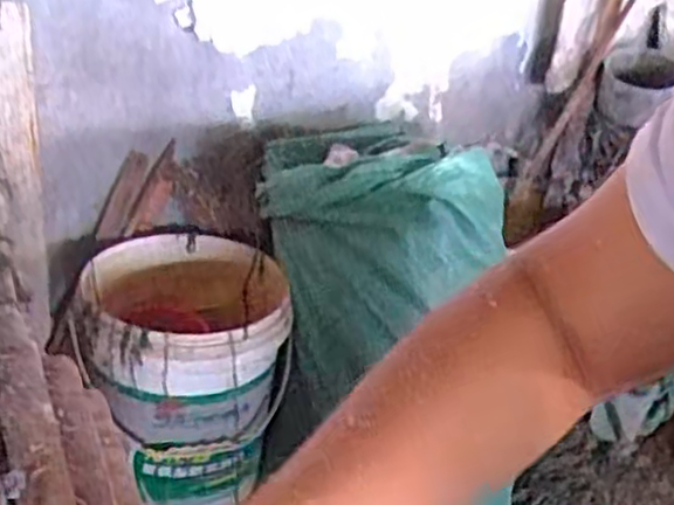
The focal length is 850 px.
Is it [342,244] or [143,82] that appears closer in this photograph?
[342,244]

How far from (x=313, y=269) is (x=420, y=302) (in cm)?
15.5

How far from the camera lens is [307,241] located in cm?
119.5

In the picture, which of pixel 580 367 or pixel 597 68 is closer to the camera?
pixel 580 367

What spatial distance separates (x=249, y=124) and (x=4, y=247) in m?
0.529

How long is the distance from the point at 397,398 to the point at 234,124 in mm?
1150

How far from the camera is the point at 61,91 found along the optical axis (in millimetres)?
1276

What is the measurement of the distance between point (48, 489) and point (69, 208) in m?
0.866

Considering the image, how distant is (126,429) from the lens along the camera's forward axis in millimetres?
1184

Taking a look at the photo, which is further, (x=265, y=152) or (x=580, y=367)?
(x=265, y=152)

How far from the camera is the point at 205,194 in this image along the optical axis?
1396 millimetres

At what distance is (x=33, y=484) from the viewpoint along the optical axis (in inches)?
20.92

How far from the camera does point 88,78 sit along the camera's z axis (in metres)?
1.293

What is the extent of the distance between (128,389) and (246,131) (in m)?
0.499

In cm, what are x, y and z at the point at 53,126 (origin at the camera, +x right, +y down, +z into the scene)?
(-42.4, -18.8, 127.6)

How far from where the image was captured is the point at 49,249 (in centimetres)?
139.1

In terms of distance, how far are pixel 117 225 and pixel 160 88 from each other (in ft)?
0.774

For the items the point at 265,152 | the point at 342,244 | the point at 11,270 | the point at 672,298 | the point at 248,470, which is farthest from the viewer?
the point at 265,152

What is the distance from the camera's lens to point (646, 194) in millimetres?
300

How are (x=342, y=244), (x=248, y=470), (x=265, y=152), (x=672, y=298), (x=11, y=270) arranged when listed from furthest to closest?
1. (x=265, y=152)
2. (x=248, y=470)
3. (x=342, y=244)
4. (x=11, y=270)
5. (x=672, y=298)

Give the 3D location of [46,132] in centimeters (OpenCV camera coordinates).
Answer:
(-43.3, -17.9, 127.2)

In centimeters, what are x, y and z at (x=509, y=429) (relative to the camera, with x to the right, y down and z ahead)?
(7.0, 7.2, 34.5)

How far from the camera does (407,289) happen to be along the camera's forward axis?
1.149 meters
